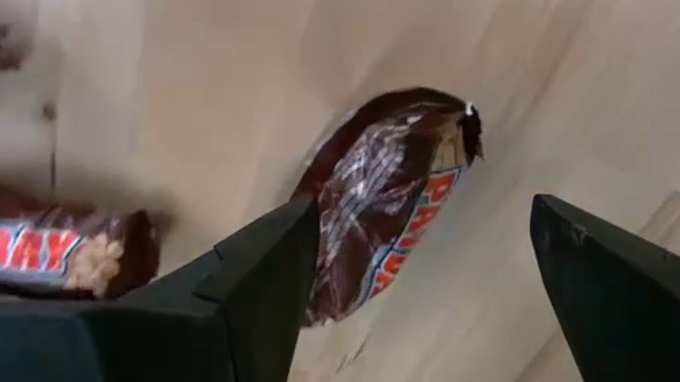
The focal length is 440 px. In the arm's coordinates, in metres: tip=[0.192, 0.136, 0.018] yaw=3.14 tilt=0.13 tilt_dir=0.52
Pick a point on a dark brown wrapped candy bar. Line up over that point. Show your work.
Dark brown wrapped candy bar: pixel (387, 208)
Where the gripper would land: (432, 199)
Offset right in the image ≈ -0.012 m
Offset up in the image ≈ -0.002 m
Image right, in the arm's axes = (cos(yaw), sin(yaw)) = (cos(3.14), sin(3.14)) = (-1.000, 0.002)
Image up, in the arm's axes = (-sin(yaw), cos(yaw)) = (-0.002, -1.000)
Move = offset right × image right + offset up × image up = -0.012 × (-1.000, 0.002) + (-0.002) × (-0.002, -1.000) = (0.012, 0.002) m
Target = tip + move = (0.192, 0.136) + (0.012, 0.002) = (0.204, 0.138) m
Distance to move = √(0.012² + 0.002²) = 0.012 m
Lined up before the move (within 0.02 m)? 0.012 < 0.02, so yes
